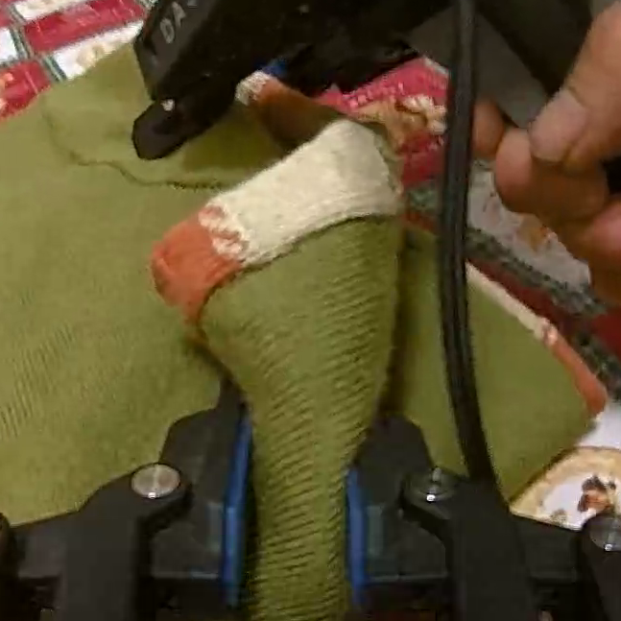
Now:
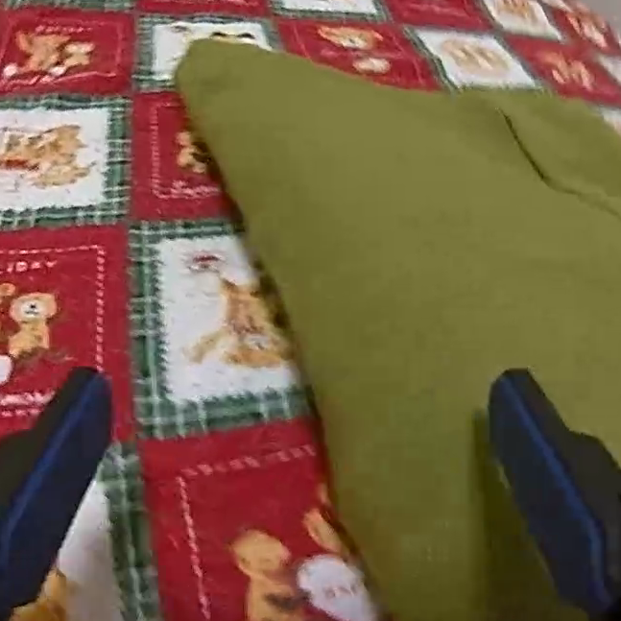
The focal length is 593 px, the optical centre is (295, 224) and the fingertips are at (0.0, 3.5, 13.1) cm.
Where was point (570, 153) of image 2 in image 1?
[116, 119]
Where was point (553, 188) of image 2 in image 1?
[81, 165]
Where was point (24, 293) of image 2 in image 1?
out of view
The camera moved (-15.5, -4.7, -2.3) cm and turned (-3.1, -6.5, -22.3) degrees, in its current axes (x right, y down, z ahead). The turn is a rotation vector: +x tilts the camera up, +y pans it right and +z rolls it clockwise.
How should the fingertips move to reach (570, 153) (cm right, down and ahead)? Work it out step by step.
Same point in image 1: (116, 119)
Lens distortion: too large to triangulate
Estimated depth: about 26.5 cm
Right of the camera: about 13.4 cm
Down from the camera: about -3.5 cm
From the fingertips = (right, down, depth) - fingertips = (13.4, -3.5, 26.5) - (0.0, 3.5, 13.1) = (13.4, -7.0, 13.4) cm
Between the fingers? no
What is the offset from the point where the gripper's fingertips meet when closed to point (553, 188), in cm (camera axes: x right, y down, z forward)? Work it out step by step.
Same point in image 1: (81, 165)
Lens distortion: too large to triangulate
Estimated depth: about 23.8 cm
Right of the camera: about 11.1 cm
Down from the camera: about -1.6 cm
From the fingertips = (right, down, depth) - fingertips = (11.1, -1.6, 23.8) - (0.0, 3.5, 13.1) = (11.1, -5.1, 10.7) cm
Between the fingers? no
